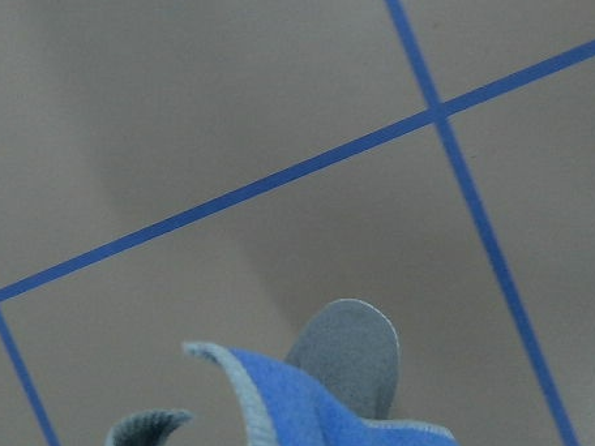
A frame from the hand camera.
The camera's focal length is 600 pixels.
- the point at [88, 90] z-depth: 46.6cm
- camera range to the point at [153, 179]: 46.7cm
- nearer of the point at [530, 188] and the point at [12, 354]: the point at [530, 188]
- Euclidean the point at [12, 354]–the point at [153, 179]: 19.8cm
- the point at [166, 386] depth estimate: 48.8cm
